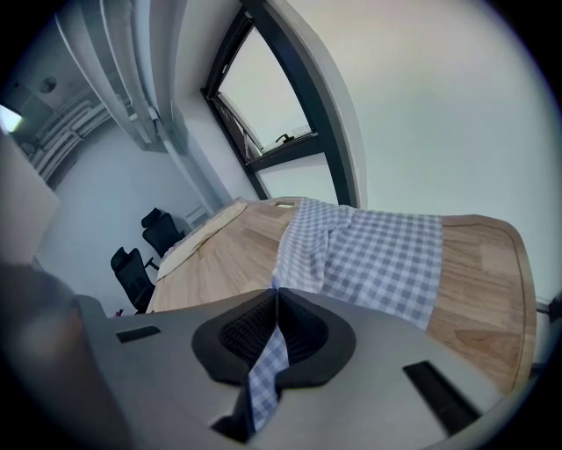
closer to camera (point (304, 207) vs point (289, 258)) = point (289, 258)
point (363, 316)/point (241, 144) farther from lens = point (241, 144)
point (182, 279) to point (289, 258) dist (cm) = 44
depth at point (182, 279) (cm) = 43
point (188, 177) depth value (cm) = 146
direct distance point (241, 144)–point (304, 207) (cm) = 105
